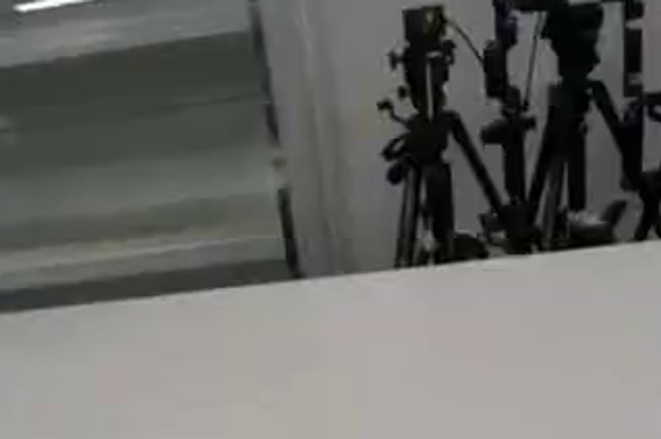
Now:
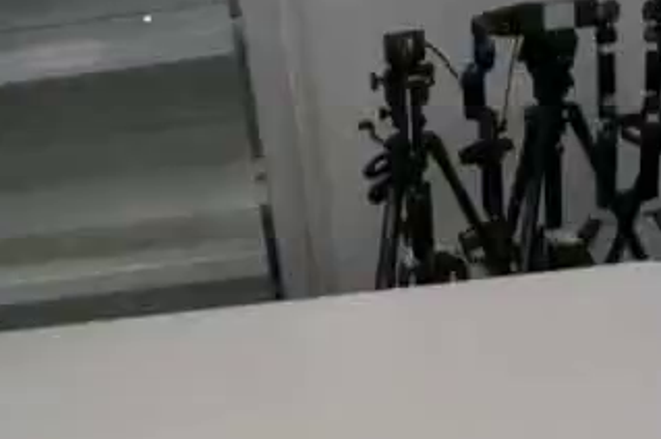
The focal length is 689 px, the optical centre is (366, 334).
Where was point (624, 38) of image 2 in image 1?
[652, 13]
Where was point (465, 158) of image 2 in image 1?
[486, 138]
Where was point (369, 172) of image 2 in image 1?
[388, 154]
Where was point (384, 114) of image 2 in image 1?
[403, 94]
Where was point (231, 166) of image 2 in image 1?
[247, 150]
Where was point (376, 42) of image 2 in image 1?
[395, 19]
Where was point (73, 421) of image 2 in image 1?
[78, 403]
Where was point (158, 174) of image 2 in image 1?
[174, 158]
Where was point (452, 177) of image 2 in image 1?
[473, 157]
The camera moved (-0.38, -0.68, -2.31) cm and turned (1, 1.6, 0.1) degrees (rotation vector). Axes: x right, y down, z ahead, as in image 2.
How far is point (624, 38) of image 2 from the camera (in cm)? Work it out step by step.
In image 1: (652, 13)
Lens distortion: small
With the camera's turn undone = (652, 13) rotated by (-1, -1.6, -0.1) degrees = (627, 30)
Parallax in y = 30 − 38 = -8 px, too small to triangulate
Estimated depth ≈ 158.6 cm
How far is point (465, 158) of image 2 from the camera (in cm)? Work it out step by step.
In image 1: (486, 138)
Lens distortion: small
With the camera's turn undone = (486, 138) rotated by (-1, -1.6, -0.1) degrees = (465, 152)
Parallax in y = 152 − 158 = -6 px, too small to triangulate
Estimated depth ≈ 121.2 cm
